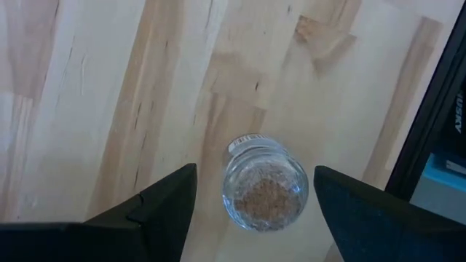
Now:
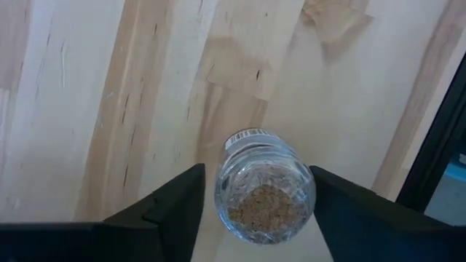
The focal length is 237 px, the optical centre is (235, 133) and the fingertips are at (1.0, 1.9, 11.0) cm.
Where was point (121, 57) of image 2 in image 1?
[135, 69]
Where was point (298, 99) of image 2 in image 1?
[292, 107]
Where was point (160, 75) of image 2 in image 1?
[170, 85]
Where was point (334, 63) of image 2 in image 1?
[324, 76]
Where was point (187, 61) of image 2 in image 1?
[194, 74]
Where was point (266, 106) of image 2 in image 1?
[265, 114]
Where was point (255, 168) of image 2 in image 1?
[257, 166]
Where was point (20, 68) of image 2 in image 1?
[43, 79]
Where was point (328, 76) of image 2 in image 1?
[318, 87]
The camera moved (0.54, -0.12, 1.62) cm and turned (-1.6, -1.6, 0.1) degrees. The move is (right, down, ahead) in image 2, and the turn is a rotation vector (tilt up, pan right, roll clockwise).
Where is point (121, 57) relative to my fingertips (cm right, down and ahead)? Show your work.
Same point in image 1: (135, 69)
Lens distortion: small
With the camera's turn undone = (135, 69) rotated by (1.6, 1.6, -0.1) degrees = (142, 63)
Shift in x = 142 - 121 = 21 px
Pixels from centre = 142 - 235 = -93 px
Depth = (focal length · move right - pixels from centre · move ahead) / shift = (237 · 0.54 - (-93) · 1.62) / 21 = (127.98 - (-150.66)) / 21 = 278.64 / 21 = 13.3 cm
Right of the camera = (x - centre x) · depth / focal length = (121 - 235) · 13.3 / 237 = -6.4 cm
Down from the camera = (y - centre y) · depth / focal length = (57 - 133) · 13.3 / 237 = -4.3 cm
Offset = (right, down, depth) - fingertips = (-6.4, -4.3, 13.3) - (1.0, 1.9, 11.0) = (-7.4, -6.2, 2.3) cm
If I closed now, would that point be between the fingertips? no
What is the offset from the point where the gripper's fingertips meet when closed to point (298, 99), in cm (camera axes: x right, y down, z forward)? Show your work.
Same point in image 1: (292, 107)
Lens distortion: small
With the camera's turn undone = (292, 107) rotated by (1.6, 1.6, -0.1) degrees = (299, 100)
Shift in x = 299 - 298 = 1 px, too small to triangulate
Depth ≈ 14.6 cm
Right of the camera = (x - centre x) · depth / focal length = (298 - 235) · 14.6 / 237 = 3.9 cm
Down from the camera = (y - centre y) · depth / focal length = (99 - 133) · 14.6 / 237 = -2.1 cm
Offset = (right, down, depth) - fingertips = (3.9, -2.1, 14.6) - (1.0, 1.9, 11.0) = (2.9, -4.0, 3.6) cm
If I closed now, would that point be between the fingertips? no
